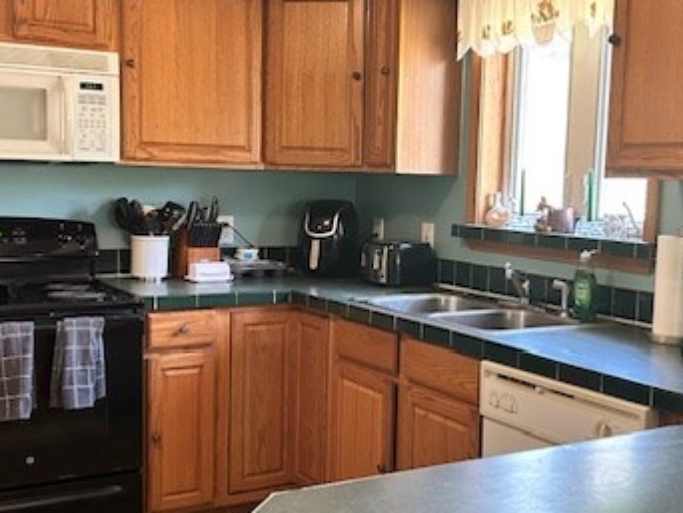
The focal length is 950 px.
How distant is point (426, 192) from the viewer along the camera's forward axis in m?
4.00

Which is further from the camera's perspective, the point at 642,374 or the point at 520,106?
the point at 520,106

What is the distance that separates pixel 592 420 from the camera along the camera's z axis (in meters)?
2.26

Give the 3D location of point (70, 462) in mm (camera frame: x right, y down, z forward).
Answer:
(-903, 690, 3249)

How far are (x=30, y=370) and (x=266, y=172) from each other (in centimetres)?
154

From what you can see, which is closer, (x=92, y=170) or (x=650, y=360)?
(x=650, y=360)

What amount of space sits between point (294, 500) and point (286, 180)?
303cm

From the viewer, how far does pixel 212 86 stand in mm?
3802

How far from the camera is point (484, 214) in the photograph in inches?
146

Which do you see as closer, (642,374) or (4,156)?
(642,374)

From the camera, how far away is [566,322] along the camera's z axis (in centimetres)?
308

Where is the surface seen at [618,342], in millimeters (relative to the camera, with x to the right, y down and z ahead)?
(781, 242, 2637)

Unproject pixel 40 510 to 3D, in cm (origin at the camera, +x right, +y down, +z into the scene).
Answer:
(-98, 83, 318)

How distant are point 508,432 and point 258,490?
4.67ft

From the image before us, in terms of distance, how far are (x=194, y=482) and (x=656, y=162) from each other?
2038 millimetres

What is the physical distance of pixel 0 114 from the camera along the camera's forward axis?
3.47 m

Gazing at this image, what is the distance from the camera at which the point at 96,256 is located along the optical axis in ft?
12.6

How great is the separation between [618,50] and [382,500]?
1.72 m

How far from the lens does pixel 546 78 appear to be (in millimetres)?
3553

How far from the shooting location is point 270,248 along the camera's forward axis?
14.1ft

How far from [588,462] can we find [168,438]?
7.26ft
